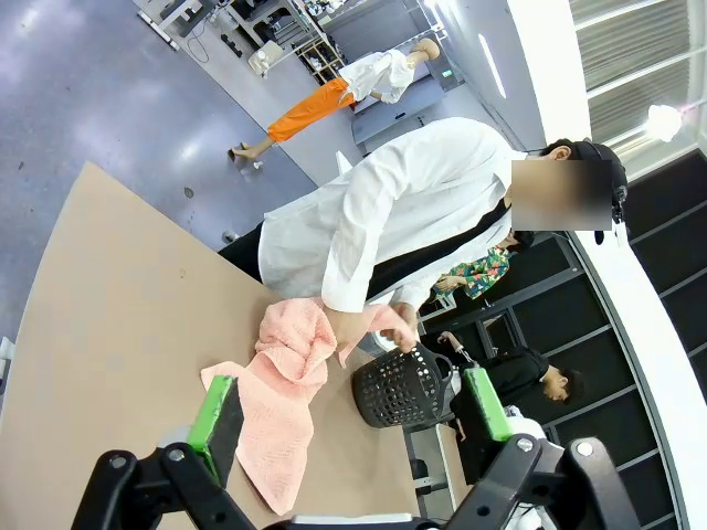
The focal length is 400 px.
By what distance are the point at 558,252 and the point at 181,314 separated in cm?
540.3

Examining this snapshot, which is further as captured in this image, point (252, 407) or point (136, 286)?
point (252, 407)

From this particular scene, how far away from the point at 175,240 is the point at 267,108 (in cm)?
368.4

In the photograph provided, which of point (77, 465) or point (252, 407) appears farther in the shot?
point (252, 407)

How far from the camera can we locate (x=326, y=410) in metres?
0.929

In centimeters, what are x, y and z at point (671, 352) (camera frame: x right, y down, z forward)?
(360.6, 91.2, 341.4)

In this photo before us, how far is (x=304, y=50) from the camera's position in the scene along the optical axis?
518.2 centimetres

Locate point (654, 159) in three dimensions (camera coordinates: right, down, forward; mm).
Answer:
(4007, -1488, 4057)

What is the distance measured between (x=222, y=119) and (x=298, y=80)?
9.830 ft

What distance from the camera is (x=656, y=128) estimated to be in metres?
2.481

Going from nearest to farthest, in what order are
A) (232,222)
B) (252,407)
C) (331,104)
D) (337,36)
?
1. (252,407)
2. (232,222)
3. (331,104)
4. (337,36)

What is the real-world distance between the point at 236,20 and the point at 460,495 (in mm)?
4959

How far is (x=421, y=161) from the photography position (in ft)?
2.667

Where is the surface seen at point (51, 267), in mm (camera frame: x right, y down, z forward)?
(-410, -6, 438)

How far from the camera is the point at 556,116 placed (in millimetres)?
3702

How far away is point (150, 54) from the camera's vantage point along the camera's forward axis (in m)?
2.308

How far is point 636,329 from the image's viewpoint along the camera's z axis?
12.401 feet

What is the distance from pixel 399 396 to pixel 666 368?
4.204m

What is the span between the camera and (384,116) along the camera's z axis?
5942mm

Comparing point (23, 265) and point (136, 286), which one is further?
point (23, 265)

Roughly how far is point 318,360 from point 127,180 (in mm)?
1570

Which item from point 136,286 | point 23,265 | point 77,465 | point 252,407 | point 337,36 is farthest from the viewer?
point 337,36

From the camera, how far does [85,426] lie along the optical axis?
1.296 feet
